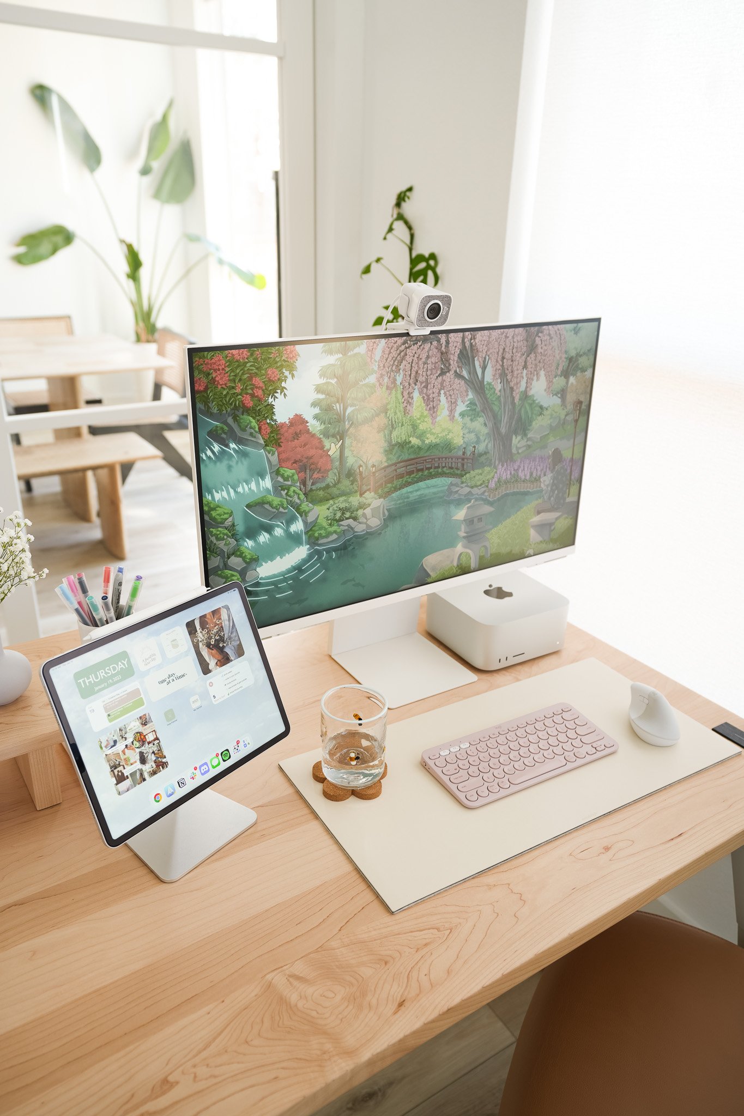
The width of the monitor stand seen at (394, 654) is 0.5 feet.
The physical width of the tablet seen at (164, 708) comes out to 0.9 feet.
The object referred to as the pink keyboard seen at (515, 753) is roughly 0.8 feet long.
The white monitor seen at (386, 462) measures 1.9 feet across.
The segment joining the pink keyboard seen at (515, 753) and the tablet stand seen at (191, 834) has a length of 1.5 feet.
